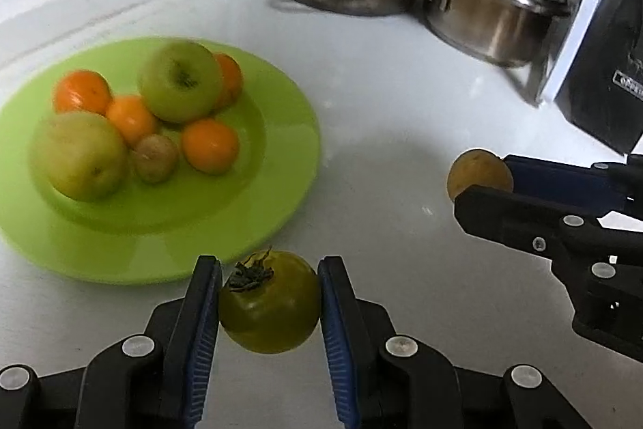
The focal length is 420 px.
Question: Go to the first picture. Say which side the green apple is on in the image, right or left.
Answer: left

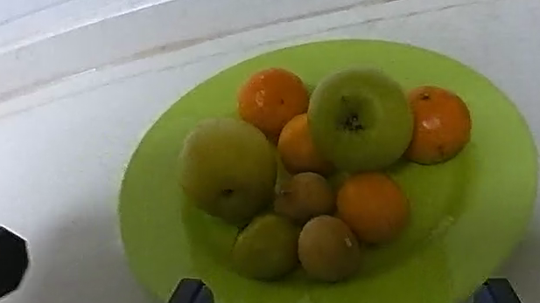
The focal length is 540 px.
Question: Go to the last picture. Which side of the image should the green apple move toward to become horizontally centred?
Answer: left

